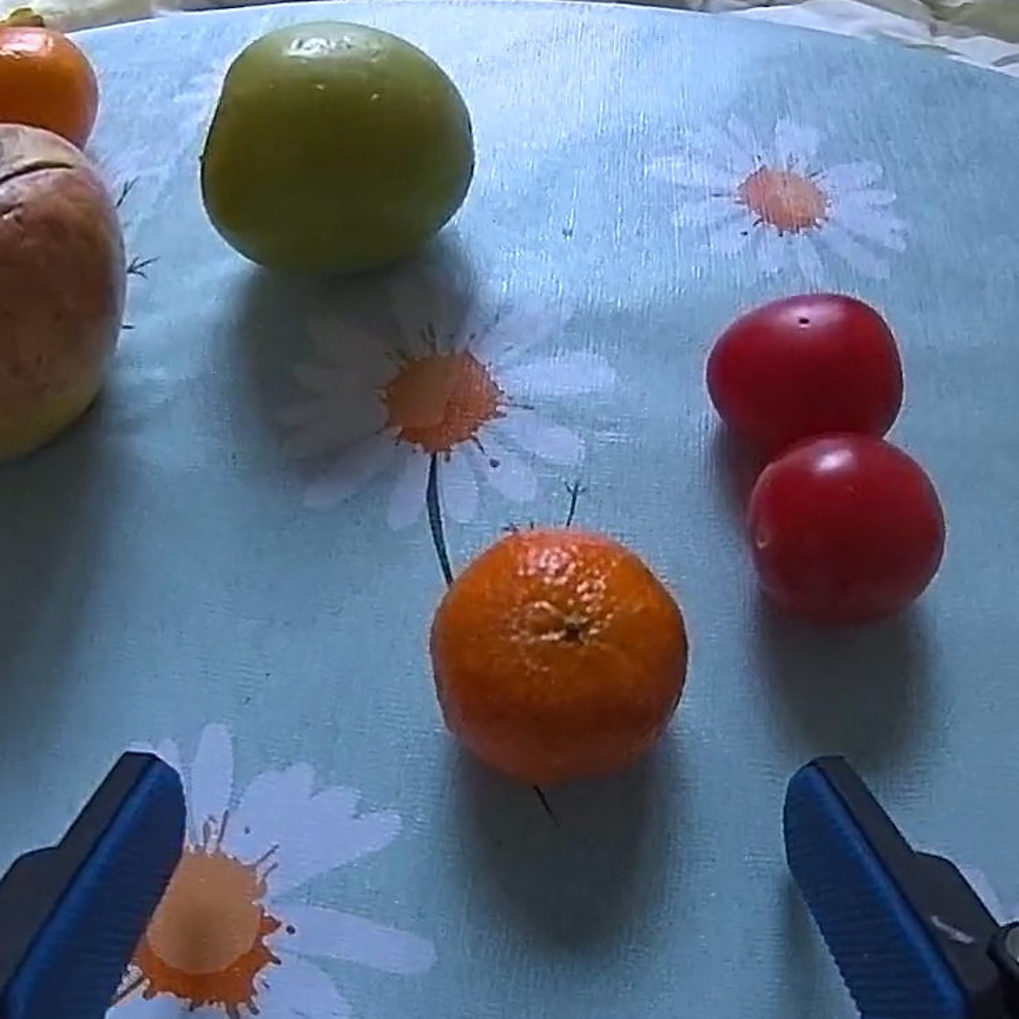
Would pushing the mandarin seen at (560, 658) to the left, as seen from the camera, move it toward the green fruit seen at (339, 147)?
=> Yes
Someone behind the camera has a finger on the mandarin seen at (560, 658). Should I tell them to slide it right or left to reach the green fruit seen at (339, 147)?
=> Left
If this image were a map with north pointing up, which of the mandarin seen at (560, 658) or the green fruit seen at (339, 147) would lie further north?
=> The green fruit
